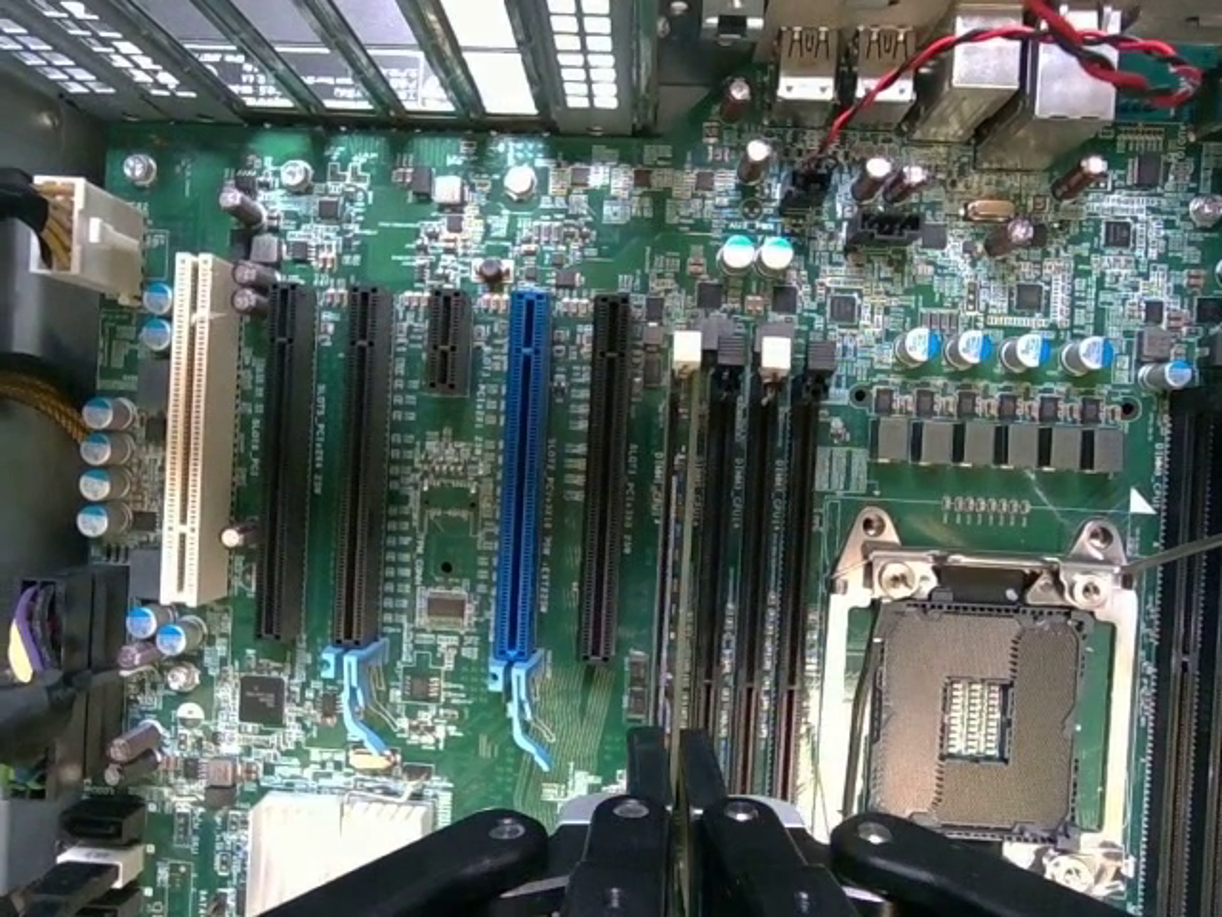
need width of the empty processor socket at (986, 717)
=> around 4.7 cm
From where this photo was taken, how far away is the motherboard at (449, 514)?
=> around 19.5 cm
What's the as-the-crow-flies distance from the motherboard at (449, 514) to the empty processor socket at (986, 717)?
=> around 14.5 cm
